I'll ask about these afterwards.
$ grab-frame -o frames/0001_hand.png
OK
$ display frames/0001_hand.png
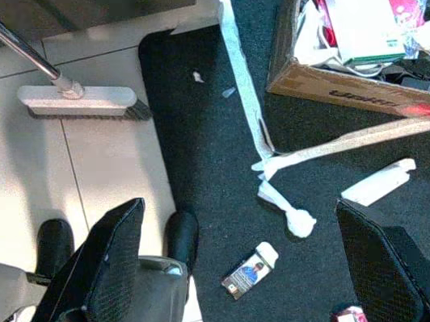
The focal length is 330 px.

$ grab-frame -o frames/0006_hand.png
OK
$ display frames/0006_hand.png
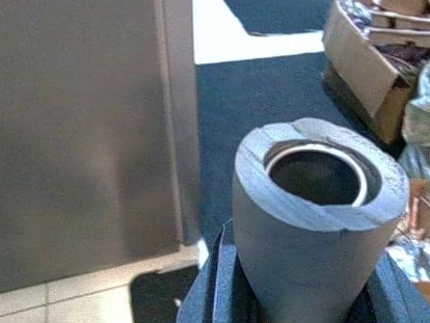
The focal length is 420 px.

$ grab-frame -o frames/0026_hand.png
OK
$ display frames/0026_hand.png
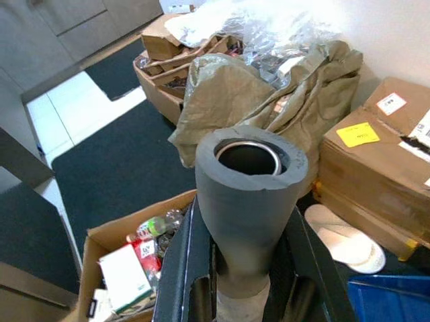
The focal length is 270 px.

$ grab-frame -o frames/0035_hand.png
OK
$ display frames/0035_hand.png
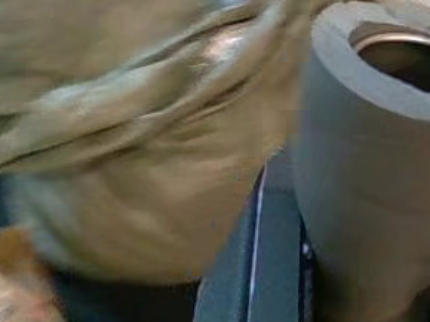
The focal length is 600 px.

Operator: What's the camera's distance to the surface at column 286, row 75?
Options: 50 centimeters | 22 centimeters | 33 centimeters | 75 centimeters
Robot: 75 centimeters
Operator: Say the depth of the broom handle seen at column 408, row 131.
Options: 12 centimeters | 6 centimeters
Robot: 6 centimeters
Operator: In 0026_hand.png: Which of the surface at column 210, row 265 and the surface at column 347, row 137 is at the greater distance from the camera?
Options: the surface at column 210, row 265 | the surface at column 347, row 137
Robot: the surface at column 347, row 137
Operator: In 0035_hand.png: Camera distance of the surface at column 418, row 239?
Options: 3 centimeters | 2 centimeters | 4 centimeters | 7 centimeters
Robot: 7 centimeters
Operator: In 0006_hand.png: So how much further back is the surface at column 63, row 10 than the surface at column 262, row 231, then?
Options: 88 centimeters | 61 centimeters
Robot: 61 centimeters
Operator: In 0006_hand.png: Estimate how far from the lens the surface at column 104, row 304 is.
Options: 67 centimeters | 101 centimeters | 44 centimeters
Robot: 101 centimeters
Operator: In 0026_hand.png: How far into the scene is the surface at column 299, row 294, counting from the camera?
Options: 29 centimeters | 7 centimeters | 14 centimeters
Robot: 7 centimeters
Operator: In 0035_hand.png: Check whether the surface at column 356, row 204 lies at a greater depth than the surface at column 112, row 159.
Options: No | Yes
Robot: No
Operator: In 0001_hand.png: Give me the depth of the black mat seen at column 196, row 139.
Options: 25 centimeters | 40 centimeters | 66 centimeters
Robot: 66 centimeters
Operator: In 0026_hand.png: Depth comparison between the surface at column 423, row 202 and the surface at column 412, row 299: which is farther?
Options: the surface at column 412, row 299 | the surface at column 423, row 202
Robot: the surface at column 412, row 299
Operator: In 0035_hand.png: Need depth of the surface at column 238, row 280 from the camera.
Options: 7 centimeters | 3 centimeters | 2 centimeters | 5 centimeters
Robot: 7 centimeters
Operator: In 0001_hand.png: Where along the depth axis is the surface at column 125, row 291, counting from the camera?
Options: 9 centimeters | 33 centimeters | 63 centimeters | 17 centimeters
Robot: 9 centimeters
